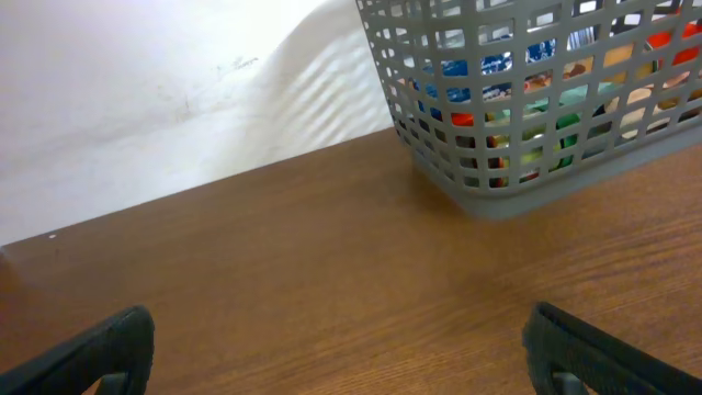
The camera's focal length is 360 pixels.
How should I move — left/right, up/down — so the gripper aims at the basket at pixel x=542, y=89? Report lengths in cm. Right by 14.9 cm and up by 2.7 cm
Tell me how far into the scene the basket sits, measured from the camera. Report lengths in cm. 27.5 cm
